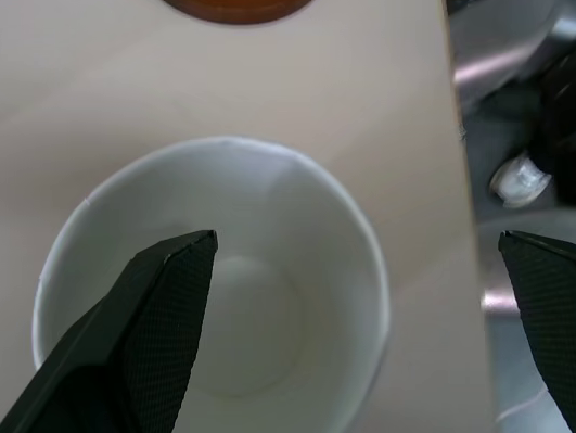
**Question:** Figure out whether point (270,266) or point (542,331) is nearer the camera.
A: point (542,331)
B: point (270,266)
**Answer:** A

**Question:** How far does the camera sit from point (242,18)?
A: 9 inches
B: 6 inches
**Answer:** A

**Question:** Camera distance of point (571,35)?
A: 24 inches
B: 8 inches
C: 42 inches
D: 14 inches
**Answer:** D

**Question:** Quick one: depth of point (264,284)?
A: 6 inches
B: 4 inches
**Answer:** A

**Question:** Please report the distance between the lens and point (478,323).
A: 7 inches
B: 15 inches
**Answer:** A

**Question:** Is point (137,415) more than 4.8 inches from where the picture was taken?
A: No
B: Yes
**Answer:** A

